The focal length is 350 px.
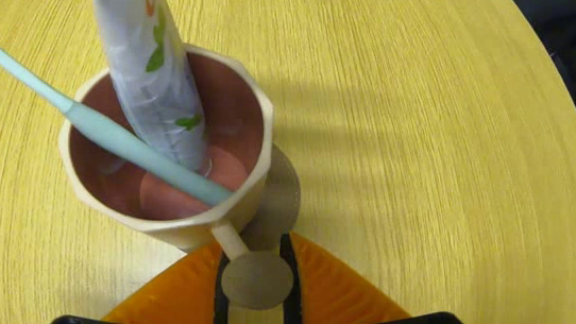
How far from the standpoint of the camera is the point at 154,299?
92mm

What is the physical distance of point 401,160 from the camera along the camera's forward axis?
0.895ft

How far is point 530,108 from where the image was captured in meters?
0.321

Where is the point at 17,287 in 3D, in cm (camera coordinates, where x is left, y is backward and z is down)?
(21.1, -19.4, 13.0)

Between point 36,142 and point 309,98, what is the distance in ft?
0.788

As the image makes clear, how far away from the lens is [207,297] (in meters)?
0.096

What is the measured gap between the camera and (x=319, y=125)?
0.272 m

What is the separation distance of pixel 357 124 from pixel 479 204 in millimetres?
142

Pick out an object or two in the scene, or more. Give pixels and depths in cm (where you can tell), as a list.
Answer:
- white toothpaste tube (135,24)
- wooden table (433,141): 28.4 cm
- brown coaster (292,205)
- pale blue toothbrush (29,83)
- beige cup (156,216)

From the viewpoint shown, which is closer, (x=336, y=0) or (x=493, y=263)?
(x=493, y=263)

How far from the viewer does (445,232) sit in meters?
0.260

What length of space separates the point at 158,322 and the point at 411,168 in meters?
0.239

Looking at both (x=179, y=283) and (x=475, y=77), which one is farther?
(x=475, y=77)

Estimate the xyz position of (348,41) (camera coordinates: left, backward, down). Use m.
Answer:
(-0.060, -0.303, -0.128)

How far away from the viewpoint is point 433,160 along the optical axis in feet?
0.911

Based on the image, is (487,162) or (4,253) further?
(487,162)

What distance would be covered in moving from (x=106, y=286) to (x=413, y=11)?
1.397ft

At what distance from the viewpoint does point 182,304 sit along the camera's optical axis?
0.300 feet
